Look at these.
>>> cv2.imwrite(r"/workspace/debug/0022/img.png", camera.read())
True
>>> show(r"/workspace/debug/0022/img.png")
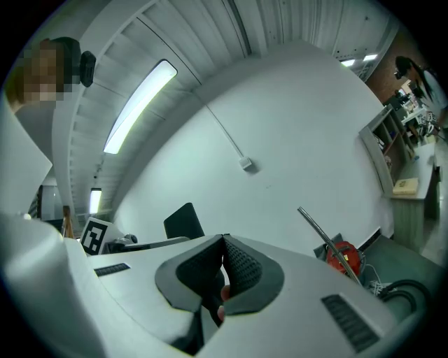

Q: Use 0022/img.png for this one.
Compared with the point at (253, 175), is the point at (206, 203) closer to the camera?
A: No
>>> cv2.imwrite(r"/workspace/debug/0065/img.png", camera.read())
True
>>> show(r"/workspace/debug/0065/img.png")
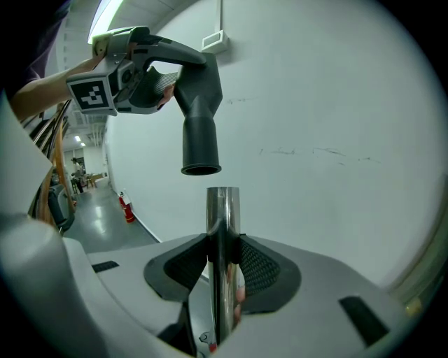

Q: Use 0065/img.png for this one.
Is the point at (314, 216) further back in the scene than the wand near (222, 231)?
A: Yes
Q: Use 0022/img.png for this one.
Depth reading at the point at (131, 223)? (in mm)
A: The point at (131, 223) sits about 1532 millimeters away.
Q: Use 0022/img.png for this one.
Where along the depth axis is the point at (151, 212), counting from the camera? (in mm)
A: I'd say 1305 millimeters.
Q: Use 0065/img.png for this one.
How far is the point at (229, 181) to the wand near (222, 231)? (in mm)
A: roughly 261 millimeters
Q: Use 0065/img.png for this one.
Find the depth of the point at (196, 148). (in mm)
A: That's 95 millimeters.
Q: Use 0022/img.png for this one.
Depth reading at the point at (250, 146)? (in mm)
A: 886 millimeters or so.
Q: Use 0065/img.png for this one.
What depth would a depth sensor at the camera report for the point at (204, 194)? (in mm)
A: Looks like 420 millimeters.
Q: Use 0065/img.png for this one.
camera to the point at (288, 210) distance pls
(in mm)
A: Approximately 277 millimeters.
